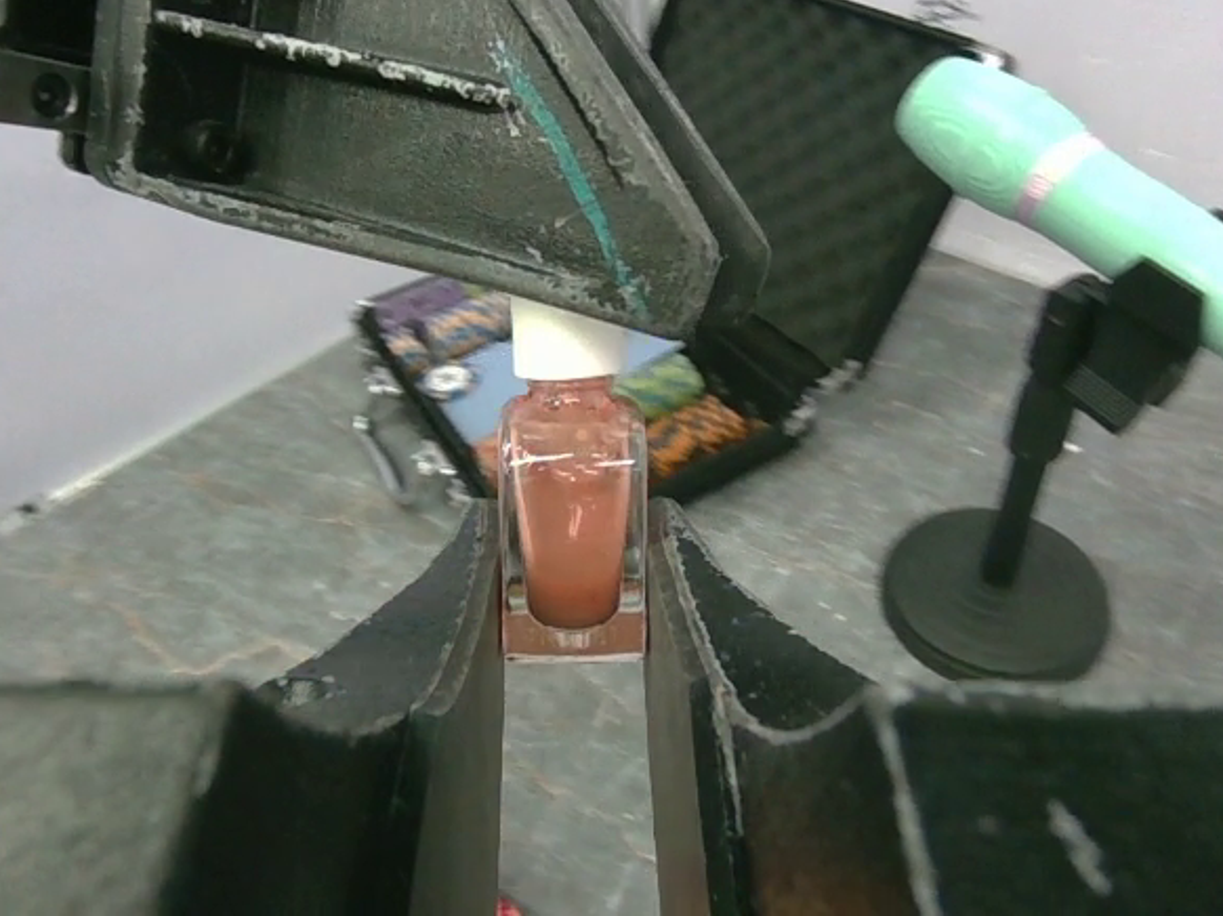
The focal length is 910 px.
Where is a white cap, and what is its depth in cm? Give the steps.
Position in the image: (566, 343)
Opposite edges: (513, 338), (627, 338)
Apparent span = 627 - 513 = 114 px
Real span ≈ 1.6 cm
Distance = focal length × real span / apparent span = 910 × 1.6 / 114 = 12.8 cm
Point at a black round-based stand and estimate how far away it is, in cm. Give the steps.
Position in the image: (1011, 627)
Opposite edges: (883, 594), (1106, 594)
Apparent span = 1106 - 883 = 223 px
Real span ≈ 10.7 cm
Distance = focal length × real span / apparent span = 910 × 10.7 / 223 = 43.7 cm
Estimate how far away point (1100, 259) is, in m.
0.31
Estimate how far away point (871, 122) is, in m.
0.53
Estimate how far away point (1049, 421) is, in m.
0.37
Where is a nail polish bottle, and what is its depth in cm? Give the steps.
Position in the image: (572, 454)
Opposite edges: (499, 479), (644, 479)
Apparent span = 644 - 499 = 145 px
Real span ≈ 1.9 cm
Distance = focal length × real span / apparent span = 910 × 1.9 / 145 = 11.9 cm
